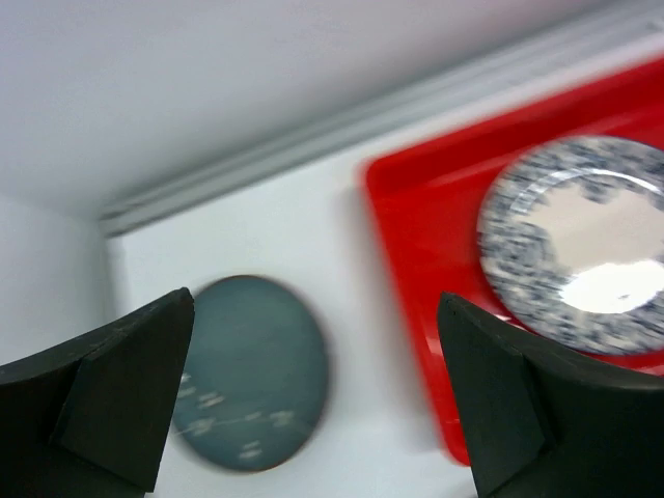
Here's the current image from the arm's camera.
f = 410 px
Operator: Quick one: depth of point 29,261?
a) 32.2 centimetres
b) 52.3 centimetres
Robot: b
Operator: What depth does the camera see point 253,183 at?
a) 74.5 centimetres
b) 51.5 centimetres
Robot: b
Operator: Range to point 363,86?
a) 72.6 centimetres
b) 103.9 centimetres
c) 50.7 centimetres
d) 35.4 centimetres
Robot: c
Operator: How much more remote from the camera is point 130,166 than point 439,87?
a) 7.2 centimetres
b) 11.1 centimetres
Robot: a
